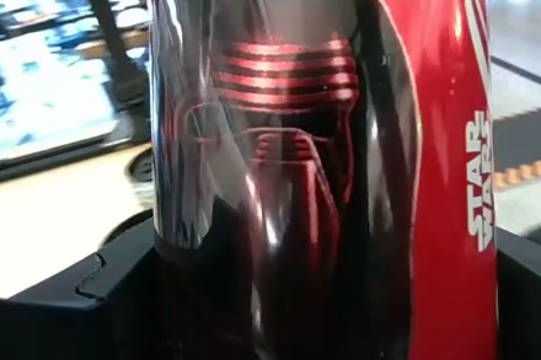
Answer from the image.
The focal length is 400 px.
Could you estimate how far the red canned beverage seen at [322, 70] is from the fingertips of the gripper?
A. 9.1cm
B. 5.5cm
B
